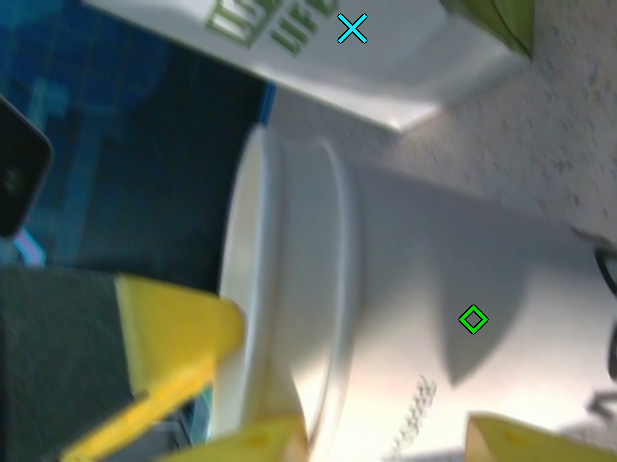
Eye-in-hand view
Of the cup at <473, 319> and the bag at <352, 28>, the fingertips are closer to the cup.
